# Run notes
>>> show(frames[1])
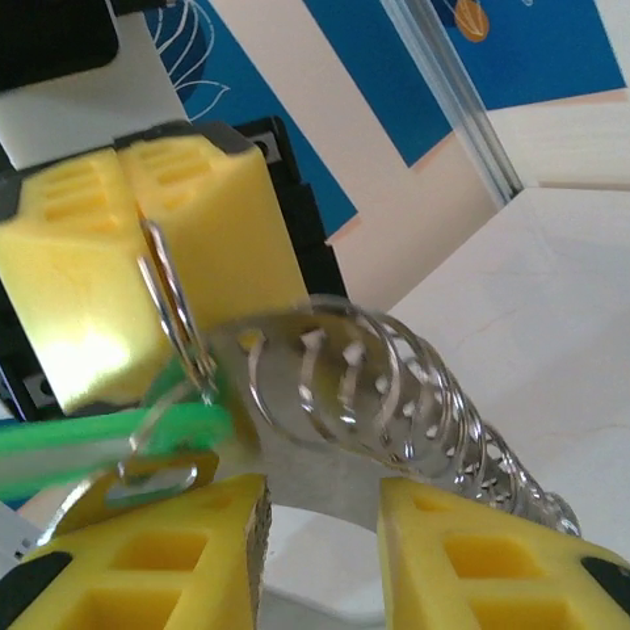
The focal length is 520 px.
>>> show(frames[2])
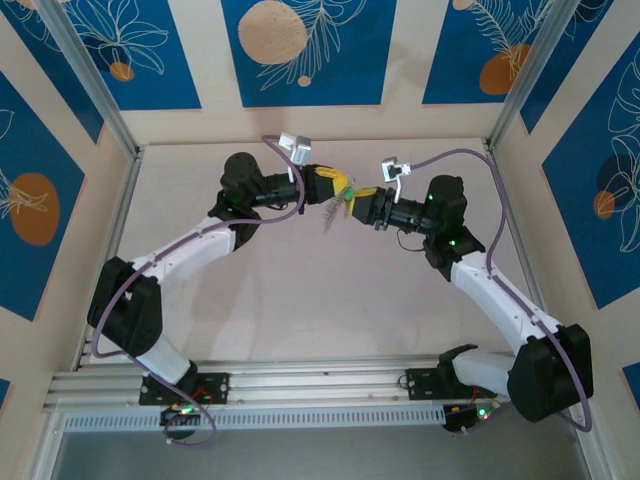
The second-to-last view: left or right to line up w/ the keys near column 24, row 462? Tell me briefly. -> Left, no doubt.
